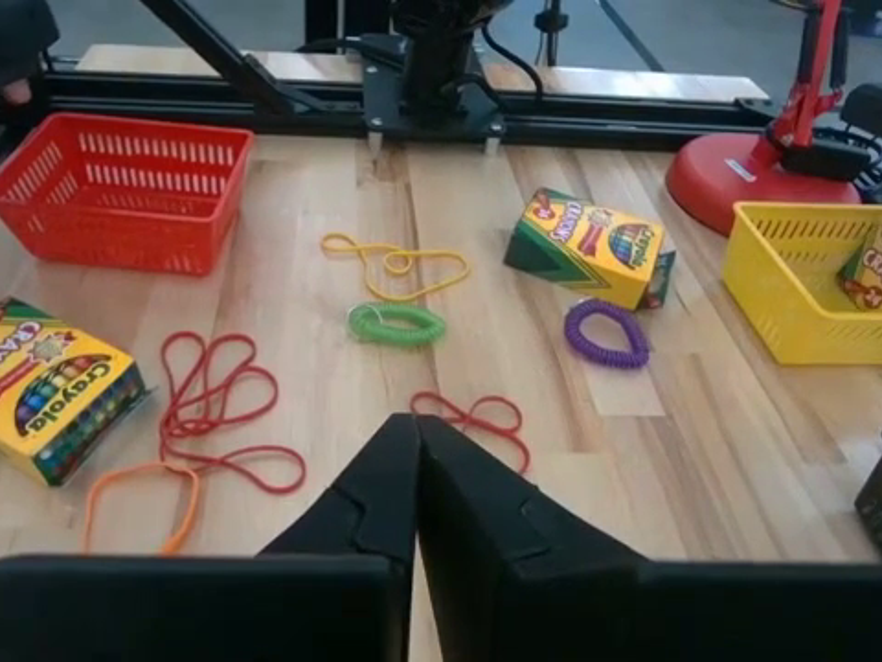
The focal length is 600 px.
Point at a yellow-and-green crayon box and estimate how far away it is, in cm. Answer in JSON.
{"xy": [585, 247], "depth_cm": 41.3}
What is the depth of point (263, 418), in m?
0.333
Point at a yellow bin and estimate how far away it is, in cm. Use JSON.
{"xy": [794, 245], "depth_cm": 43.0}
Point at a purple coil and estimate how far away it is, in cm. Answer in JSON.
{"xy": [631, 359], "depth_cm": 37.4}
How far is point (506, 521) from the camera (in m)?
0.066
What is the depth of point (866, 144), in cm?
50.4
